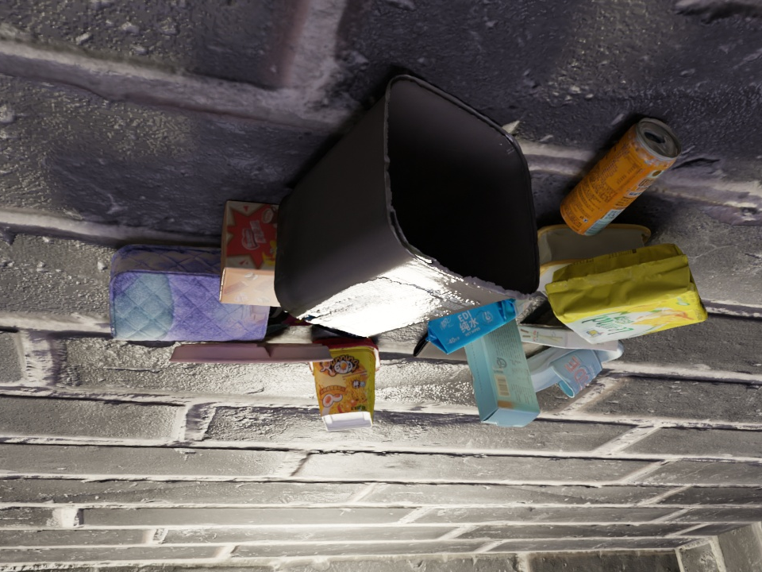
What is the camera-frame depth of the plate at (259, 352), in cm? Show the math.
Edge pixels: (172, 352), (330, 352)
True size parallel to the image plane ≈ 22.6 cm
Apparent size = 330 − 172 = 158 px
Focal length ≈ 730 px
Depth = focal length × true size ÷ apparent size = 730 × 22.6 ÷ 158 = 104.4 cm
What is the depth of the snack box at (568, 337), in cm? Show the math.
Edge pixels: (519, 332), (618, 345)
True size parallel to the image plane ≈ 15.0 cm
Apparent size = √((618 − 519)² + (345 − 332)²) = 100 px
Depth = focal length × true size ÷ apparent size = 730 × 15.0 ÷ 100 = 109.5 cm
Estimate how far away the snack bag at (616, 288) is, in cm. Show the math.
Edge pixels: (552, 310), (693, 279)
True size parallel to the image plane ≈ 17.8 cm
Apparent size = √((693 − 552)² + (310 − 279)²) = 144 px
Depth = focal length × true size ÷ apparent size = 730 × 17.8 ÷ 144 = 90.2 cm
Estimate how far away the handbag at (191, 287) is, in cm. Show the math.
Edge pixels: (109, 306), (269, 307)
True size parallel to the image plane ≈ 20.1 cm
Apparent size = √((269 − 109)² + (307 − 306)²) = 160 px
Depth = focal length × true size ÷ apparent size = 730 × 20.1 ÷ 160 = 91.7 cm
